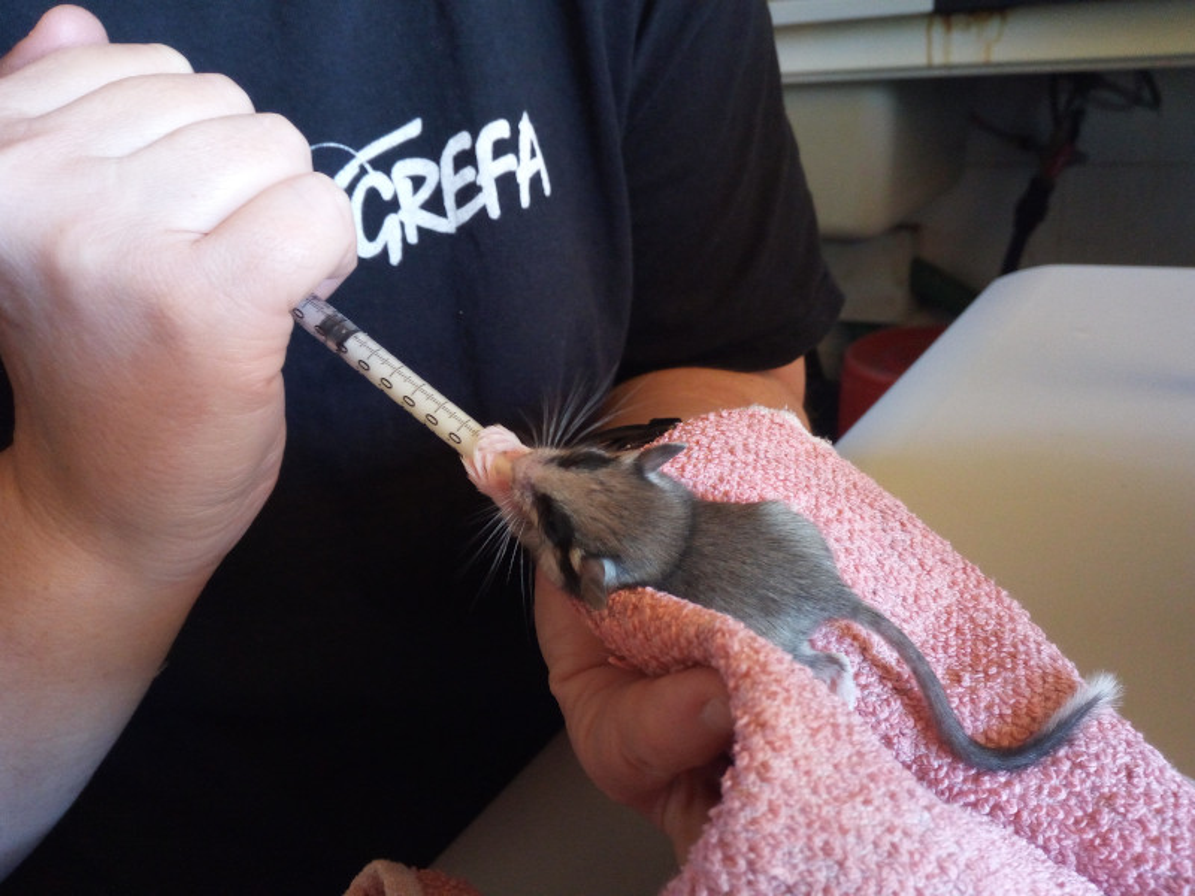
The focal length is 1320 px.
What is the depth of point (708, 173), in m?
0.43
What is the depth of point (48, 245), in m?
0.24
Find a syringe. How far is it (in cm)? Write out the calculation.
Location: (389, 374)
Edge pixels: (299, 303), (475, 444)
Size in pixels = √((475 − 299)² + (444 − 303)²) = 226 px
Actual size ≈ 5.2 cm
Distance = focal length × actual size / size in pixels = 1320 × 5.2 / 226 = 30.4 cm
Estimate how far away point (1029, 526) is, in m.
0.33
